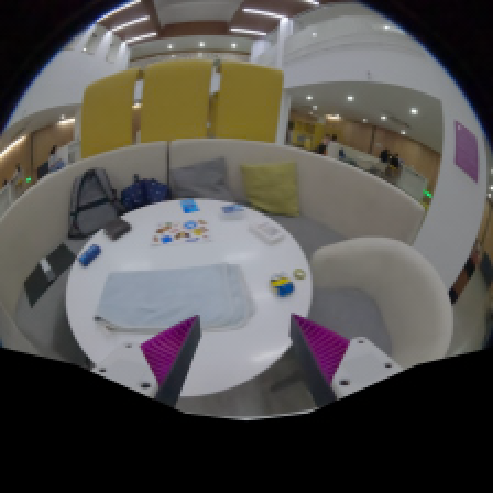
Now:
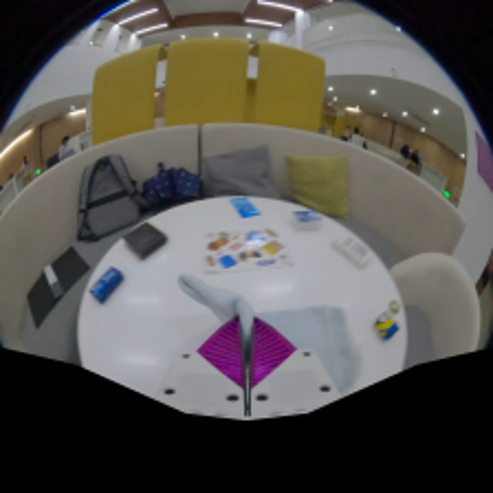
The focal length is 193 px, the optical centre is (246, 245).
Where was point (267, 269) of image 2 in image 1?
[191, 244]
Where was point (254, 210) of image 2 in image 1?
[195, 207]
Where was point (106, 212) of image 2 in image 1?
[92, 215]
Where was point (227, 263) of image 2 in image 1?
[166, 240]
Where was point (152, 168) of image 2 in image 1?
[129, 179]
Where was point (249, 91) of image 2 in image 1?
[214, 107]
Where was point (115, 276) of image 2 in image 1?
[95, 249]
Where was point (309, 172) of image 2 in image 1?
[259, 178]
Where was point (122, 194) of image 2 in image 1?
[104, 201]
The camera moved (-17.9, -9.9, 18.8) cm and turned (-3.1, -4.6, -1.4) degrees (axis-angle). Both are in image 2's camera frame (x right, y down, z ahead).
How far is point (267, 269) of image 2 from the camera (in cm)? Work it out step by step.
In image 1: (191, 244)
Lens distortion: small
With the camera's turn undone = (191, 244) rotated by (3.1, 4.6, 1.4) degrees = (207, 233)
Disparity in x = 207 - 267 = -60 px
Pixels from centre = 207 - 246 = -39 px
Depth = (focal length × move right - pixels from centre × move ahead) / disparity = (193 × (-17.9) - (-39) × 18.8) / (-60) = (-3454.7 - (-733.2)) / (-60) = -2721.5 / (-60) = 45.4 cm
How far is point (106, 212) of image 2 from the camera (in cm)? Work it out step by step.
In image 1: (92, 215)
Lens distortion: too large to triangulate
Estimated depth ≈ 83.1 cm
